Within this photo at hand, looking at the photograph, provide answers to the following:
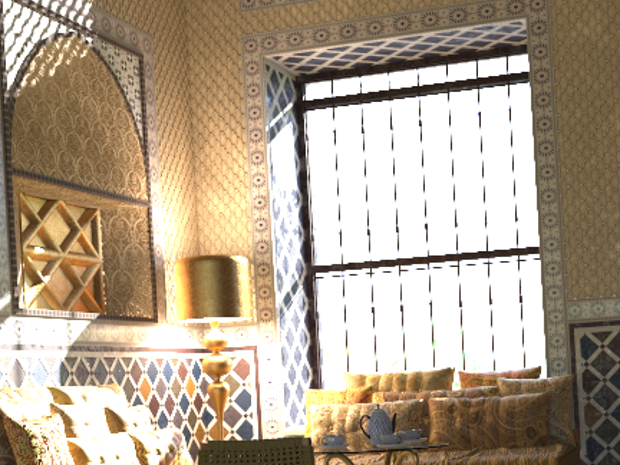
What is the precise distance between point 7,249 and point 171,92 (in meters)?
3.64

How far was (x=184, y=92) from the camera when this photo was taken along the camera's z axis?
13837 mm

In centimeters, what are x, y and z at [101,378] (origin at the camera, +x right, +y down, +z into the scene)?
(-189, 132, 1155)

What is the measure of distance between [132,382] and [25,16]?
3437 mm

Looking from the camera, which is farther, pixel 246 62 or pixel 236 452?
pixel 246 62

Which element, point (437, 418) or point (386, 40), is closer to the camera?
point (437, 418)

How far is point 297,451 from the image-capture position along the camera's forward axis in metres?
6.33

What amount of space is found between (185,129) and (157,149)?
30.6 inches

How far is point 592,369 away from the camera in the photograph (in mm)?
12142

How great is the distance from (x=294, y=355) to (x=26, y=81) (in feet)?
14.3

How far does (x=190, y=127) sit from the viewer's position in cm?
1387

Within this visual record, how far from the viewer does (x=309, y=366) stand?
14.1 m

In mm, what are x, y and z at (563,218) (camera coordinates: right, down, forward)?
(2475, -133, 12396)

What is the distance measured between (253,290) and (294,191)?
1.36 metres

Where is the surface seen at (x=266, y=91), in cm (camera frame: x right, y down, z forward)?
(-45, -147, 1370)

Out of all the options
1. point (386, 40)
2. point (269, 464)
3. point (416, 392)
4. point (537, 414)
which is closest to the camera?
point (269, 464)

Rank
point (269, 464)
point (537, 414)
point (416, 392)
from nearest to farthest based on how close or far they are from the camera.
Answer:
point (269, 464), point (537, 414), point (416, 392)

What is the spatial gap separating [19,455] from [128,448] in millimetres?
1350

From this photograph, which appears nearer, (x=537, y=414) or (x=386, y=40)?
(x=537, y=414)

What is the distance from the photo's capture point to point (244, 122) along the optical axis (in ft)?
45.0

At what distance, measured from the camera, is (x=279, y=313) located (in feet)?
44.0

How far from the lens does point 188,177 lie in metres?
13.7

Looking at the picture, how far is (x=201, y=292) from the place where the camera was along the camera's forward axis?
40.8ft
